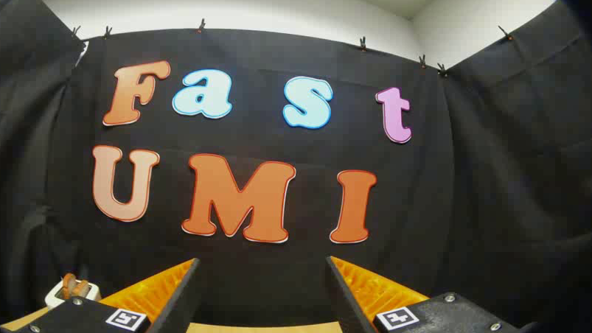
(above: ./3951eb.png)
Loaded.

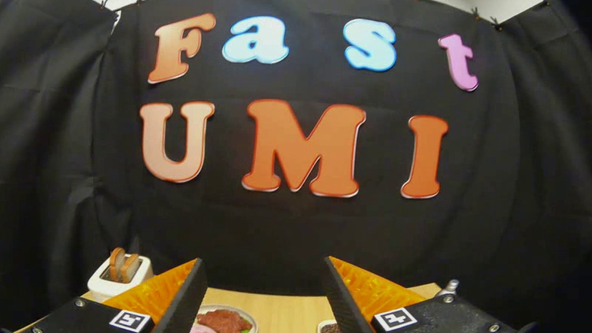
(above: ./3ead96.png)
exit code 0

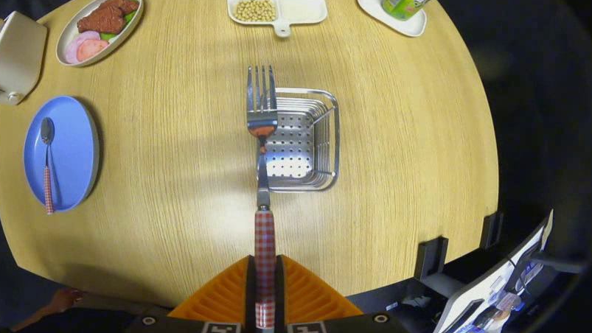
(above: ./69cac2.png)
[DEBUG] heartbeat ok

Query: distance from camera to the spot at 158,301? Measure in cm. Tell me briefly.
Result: The depth is 27.2 cm.
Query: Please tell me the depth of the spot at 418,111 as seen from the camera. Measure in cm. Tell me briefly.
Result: Roughly 32.1 cm.
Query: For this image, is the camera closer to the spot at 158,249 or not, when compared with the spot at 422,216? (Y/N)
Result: Y
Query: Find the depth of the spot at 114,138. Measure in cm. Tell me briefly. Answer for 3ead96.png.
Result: Depth: 68.2 cm.
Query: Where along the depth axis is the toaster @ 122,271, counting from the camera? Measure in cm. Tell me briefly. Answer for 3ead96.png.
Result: The toaster @ 122,271 sits about 35.5 cm away.
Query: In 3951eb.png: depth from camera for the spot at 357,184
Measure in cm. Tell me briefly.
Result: It's 74.4 cm away.
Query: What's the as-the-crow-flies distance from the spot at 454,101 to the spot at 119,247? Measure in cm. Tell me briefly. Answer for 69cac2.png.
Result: Estimated: 59.2 cm.
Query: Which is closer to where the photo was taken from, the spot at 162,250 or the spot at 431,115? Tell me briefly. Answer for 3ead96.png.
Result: The nearer one is the spot at 431,115.
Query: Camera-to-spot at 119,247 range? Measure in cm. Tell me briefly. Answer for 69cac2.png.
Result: Roughly 26.3 cm from the viewpoint.
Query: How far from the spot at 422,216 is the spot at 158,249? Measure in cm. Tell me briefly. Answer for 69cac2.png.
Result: About 38.1 cm.
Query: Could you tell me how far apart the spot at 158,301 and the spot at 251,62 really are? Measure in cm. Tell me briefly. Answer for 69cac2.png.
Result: They're about 42.6 cm apart.
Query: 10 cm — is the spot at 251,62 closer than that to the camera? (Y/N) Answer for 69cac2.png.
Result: N
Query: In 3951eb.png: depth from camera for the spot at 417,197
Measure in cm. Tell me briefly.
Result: 78.2 cm from the camera.
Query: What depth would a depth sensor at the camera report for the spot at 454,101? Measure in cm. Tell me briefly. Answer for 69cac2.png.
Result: It's roughly 33.4 cm from the lens.
